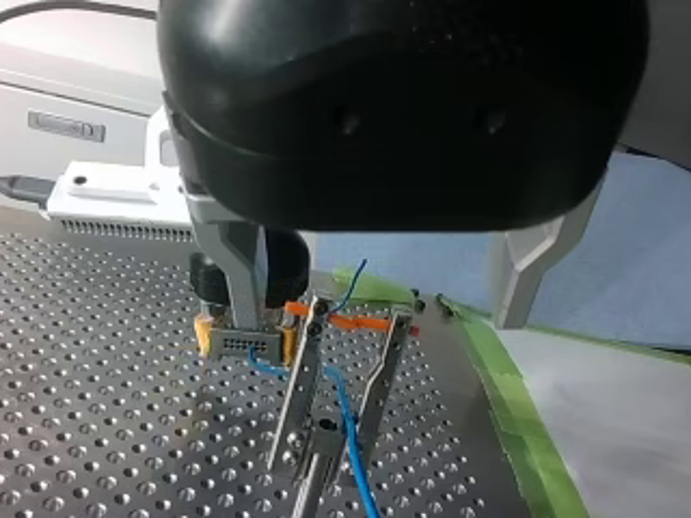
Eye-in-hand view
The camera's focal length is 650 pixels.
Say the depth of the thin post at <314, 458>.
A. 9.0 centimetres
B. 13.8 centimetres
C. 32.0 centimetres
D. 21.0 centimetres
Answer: D
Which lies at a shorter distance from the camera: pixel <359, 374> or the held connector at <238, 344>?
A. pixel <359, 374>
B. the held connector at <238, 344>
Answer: B
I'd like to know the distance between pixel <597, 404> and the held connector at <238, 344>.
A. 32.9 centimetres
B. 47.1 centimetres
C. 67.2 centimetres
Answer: A
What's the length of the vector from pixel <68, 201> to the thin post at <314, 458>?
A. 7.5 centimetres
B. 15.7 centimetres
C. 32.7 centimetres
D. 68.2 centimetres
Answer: B
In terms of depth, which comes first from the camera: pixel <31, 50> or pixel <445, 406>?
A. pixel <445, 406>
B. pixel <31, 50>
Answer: A
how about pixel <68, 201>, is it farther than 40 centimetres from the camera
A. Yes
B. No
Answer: B
